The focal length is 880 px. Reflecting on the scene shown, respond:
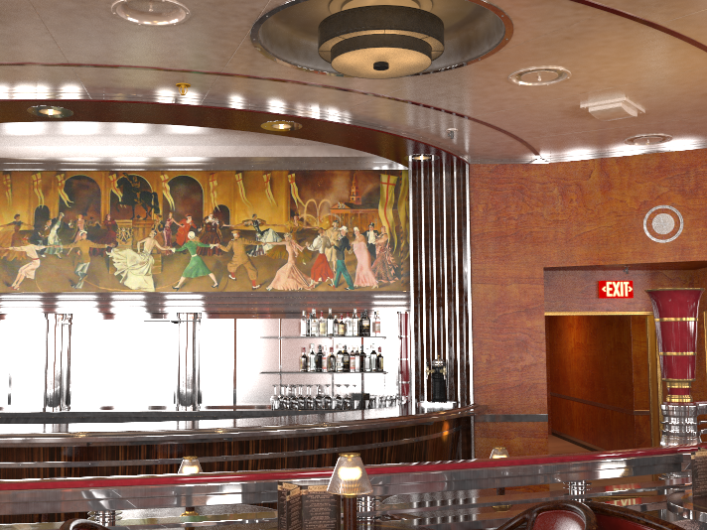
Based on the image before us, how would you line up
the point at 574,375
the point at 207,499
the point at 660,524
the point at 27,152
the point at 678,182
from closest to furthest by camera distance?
the point at 660,524, the point at 207,499, the point at 678,182, the point at 27,152, the point at 574,375

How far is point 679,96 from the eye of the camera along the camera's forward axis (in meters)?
7.03

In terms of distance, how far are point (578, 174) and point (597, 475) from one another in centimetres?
643

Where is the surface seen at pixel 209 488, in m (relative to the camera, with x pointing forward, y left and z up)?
(2.69, 0.44, -0.68)

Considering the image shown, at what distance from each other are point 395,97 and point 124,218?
12.7 ft

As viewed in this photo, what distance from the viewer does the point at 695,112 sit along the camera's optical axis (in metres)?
7.53

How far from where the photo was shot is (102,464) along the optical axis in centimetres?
642

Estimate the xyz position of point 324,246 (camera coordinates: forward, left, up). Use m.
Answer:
(9.53, 0.32, 0.20)

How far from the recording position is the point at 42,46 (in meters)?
5.68

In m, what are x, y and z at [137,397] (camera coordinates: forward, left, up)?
(9.54, 2.35, -1.44)

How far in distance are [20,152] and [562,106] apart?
5757 millimetres

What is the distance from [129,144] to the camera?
9422mm

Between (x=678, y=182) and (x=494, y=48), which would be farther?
(x=678, y=182)

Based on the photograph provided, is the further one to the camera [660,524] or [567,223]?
[567,223]

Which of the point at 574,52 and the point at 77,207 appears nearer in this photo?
the point at 574,52

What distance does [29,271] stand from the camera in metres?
9.41

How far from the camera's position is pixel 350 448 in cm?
730

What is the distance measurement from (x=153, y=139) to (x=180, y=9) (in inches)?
165

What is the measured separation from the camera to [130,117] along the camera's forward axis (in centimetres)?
726

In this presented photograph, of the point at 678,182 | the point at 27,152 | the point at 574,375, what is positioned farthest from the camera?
the point at 574,375

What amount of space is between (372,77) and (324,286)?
3.94 meters

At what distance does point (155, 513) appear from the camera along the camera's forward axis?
372cm

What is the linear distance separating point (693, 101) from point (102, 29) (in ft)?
15.3
